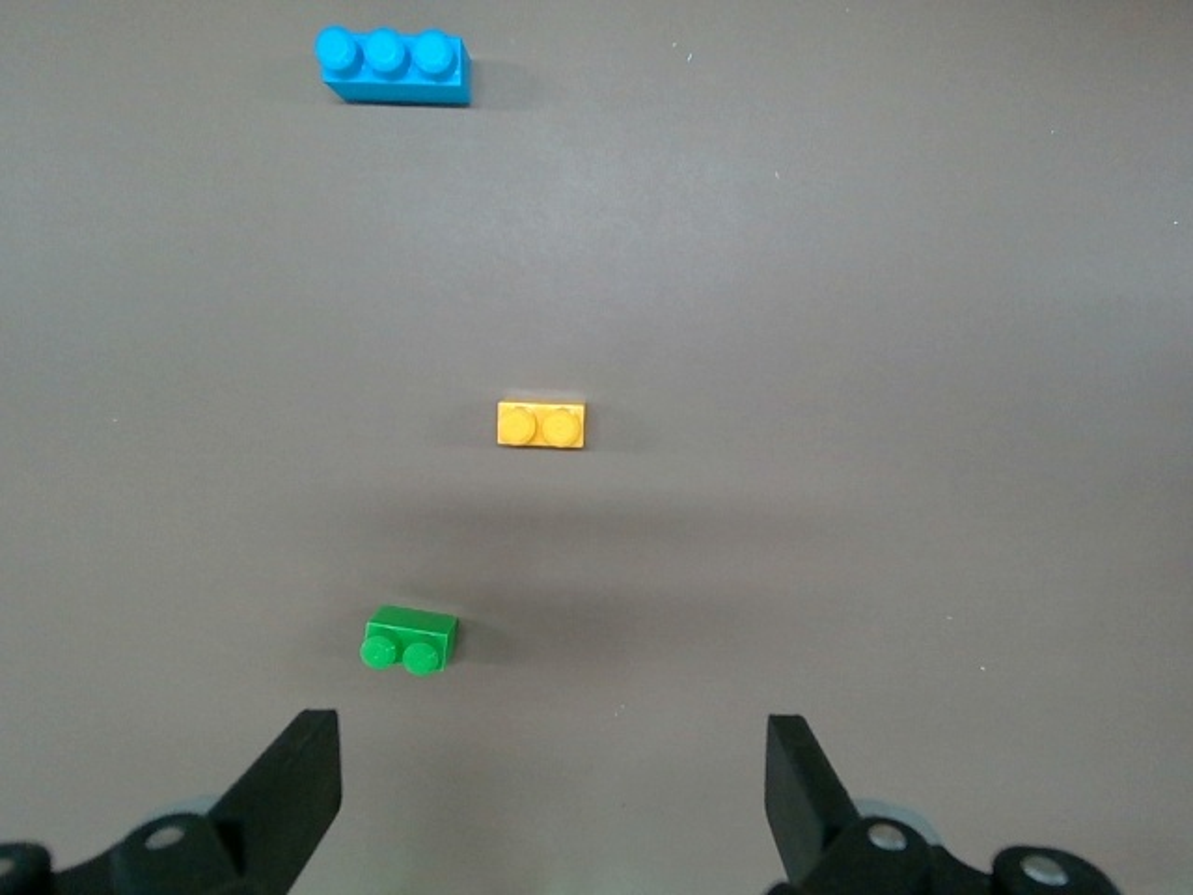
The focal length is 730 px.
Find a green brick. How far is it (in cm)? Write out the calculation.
Position in the image: (412, 640)
Edges: (365, 633), (453, 648)
Size in the image = √((453 − 365)² + (648 − 633)²) = 89 px
Real size ≈ 6.7 cm
Depth = focal length × real size ÷ size in the image = 730 × 6.7 ÷ 89 = 55.0 cm
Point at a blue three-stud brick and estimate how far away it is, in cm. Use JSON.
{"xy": [394, 64], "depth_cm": 45.2}
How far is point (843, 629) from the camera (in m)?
0.589
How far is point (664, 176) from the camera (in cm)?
52.2
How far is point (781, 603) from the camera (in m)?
0.585
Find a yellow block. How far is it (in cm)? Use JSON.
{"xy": [543, 426], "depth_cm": 52.9}
